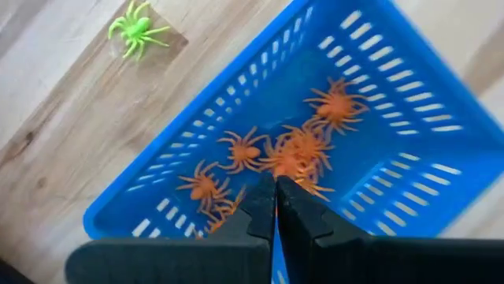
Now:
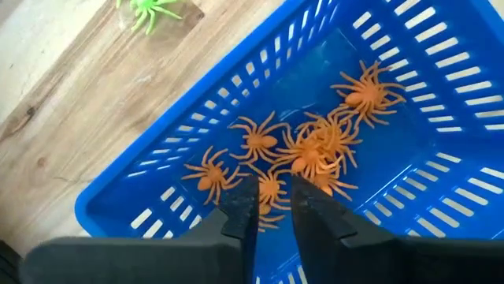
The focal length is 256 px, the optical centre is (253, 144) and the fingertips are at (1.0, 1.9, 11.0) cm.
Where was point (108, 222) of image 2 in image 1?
[113, 232]
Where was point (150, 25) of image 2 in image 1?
[140, 53]
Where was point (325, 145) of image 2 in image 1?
[301, 152]
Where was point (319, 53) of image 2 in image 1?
[291, 72]
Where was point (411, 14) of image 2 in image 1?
[363, 39]
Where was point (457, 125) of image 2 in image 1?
[412, 128]
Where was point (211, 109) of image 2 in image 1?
[199, 126]
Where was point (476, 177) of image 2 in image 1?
[430, 172]
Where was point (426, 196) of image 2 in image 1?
[391, 191]
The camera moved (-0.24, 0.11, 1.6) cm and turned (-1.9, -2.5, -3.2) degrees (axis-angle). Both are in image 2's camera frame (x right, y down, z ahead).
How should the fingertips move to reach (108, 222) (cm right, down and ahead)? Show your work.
In image 1: (113, 232)
Lens distortion: small
Corrected for the turn = (113, 232) rotated by (1.9, 2.5, 3.2) degrees = (124, 213)
Disparity in x = 124 - 108 = 16 px
Pixels from centre = 124 - 253 = -129 px
Depth = (focal length * move right - pixels from centre * move ahead) / disparity = (256 * (-0.24) - (-129) * 1.6) / 16 = (-61.44 - (-206.4)) / 16 = 144.96 / 16 = 9.1 cm
Right of the camera = (x - centre x) * depth / focal length = (108 - 253) * 9.1 / 256 = -5.2 cm
Down from the camera = (y - centre y) * depth / focal length = (222 - 144) * 9.1 / 256 = 2.8 cm
Offset = (right, down, depth) - fingertips = (-5.2, 2.8, 9.1) - (1.0, 1.9, 11.0) = (-6.2, 0.9, -1.9) cm
Between the fingers? no
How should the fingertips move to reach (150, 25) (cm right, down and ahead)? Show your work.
In image 1: (140, 53)
Lens distortion: small
Corrected for the turn = (140, 53) rotated by (1.9, 2.5, 3.2) degrees = (157, 39)
Disparity in y = 39 - 25 = 14 px
Pixels from centre = 39 - 144 = -105 px
Depth = (focal length * move down - pixels from centre * move ahead) / disparity = (256 * 0.11 - (-105) * 1.6) / 14 = (28.16 - (-168)) / 14 = 196.16 / 14 = 14.0 cm
Right of the camera = (x - centre x) * depth / focal length = (150 - 253) * 14.0 / 256 = -5.6 cm
Down from the camera = (y - centre y) * depth / focal length = (25 - 144) * 14.0 / 256 = -6.5 cm
Offset = (right, down, depth) - fingertips = (-5.6, -6.5, 14.0) - (1.0, 1.9, 11.0) = (-6.6, -8.4, 3.0) cm
Between the fingers? no
